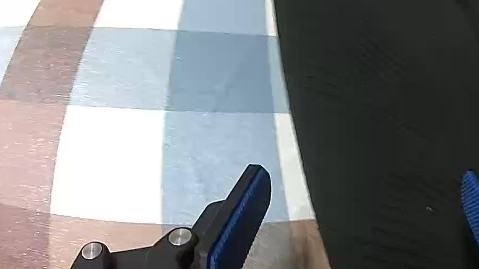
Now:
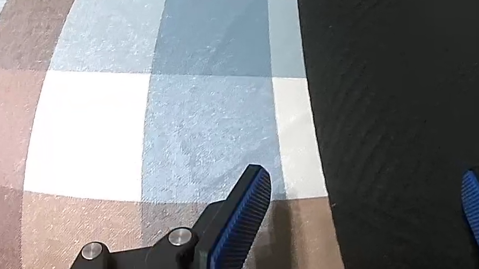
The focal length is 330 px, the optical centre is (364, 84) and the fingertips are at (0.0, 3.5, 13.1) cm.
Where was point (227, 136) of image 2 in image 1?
[237, 167]
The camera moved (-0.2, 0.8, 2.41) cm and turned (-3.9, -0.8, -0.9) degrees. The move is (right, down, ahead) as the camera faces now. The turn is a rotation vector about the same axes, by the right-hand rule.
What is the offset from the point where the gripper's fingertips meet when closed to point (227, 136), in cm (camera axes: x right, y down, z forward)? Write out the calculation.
In image 1: (237, 167)
Lens distortion: too large to triangulate
Depth by eye ≈ 15.4 cm
Right of the camera ≈ -6.8 cm
Down from the camera ≈ 2.6 cm
Offset = (right, down, depth) - fingertips = (-6.8, 2.6, 15.4) - (0.0, 3.5, 13.1) = (-6.8, -0.9, 2.3) cm
Is that point where the fingertips would close? no
